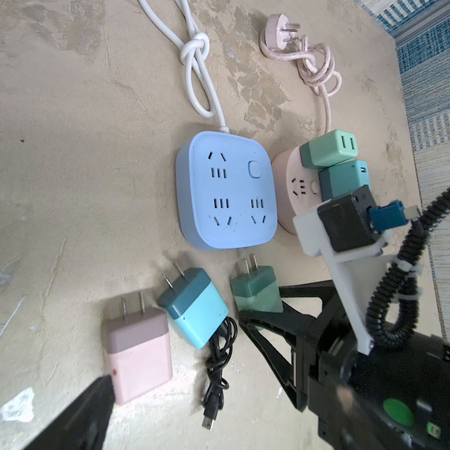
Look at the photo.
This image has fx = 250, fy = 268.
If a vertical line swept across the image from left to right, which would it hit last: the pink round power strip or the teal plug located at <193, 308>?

the pink round power strip

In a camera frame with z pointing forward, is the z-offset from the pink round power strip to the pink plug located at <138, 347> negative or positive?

negative

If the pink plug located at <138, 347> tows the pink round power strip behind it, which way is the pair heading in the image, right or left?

left

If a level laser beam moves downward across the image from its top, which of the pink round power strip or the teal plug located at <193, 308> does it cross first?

the pink round power strip

